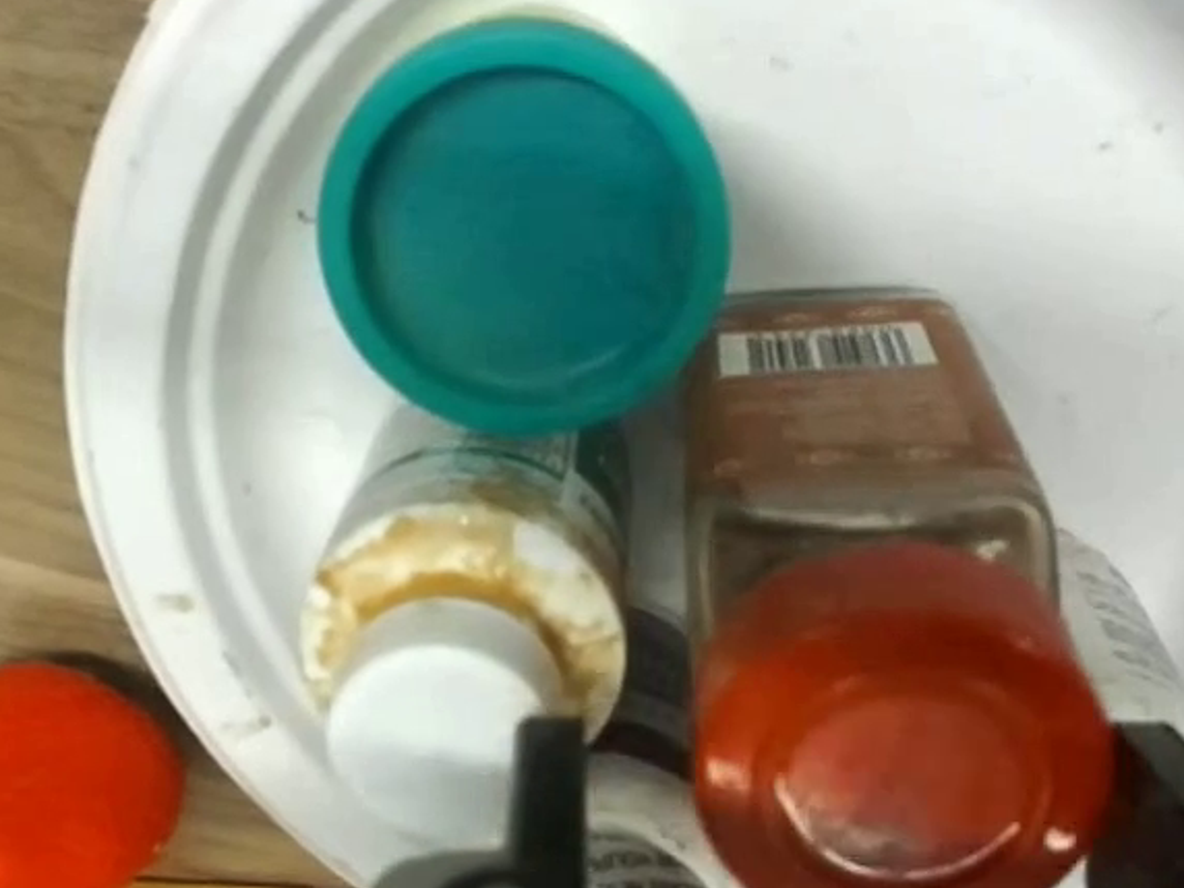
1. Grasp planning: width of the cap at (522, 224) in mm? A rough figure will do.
50 millimetres
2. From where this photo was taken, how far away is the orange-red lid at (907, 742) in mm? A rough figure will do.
154 millimetres
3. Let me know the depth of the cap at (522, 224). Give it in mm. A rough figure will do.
188 millimetres
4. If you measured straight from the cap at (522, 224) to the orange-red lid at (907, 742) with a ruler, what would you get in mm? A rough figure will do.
80 millimetres
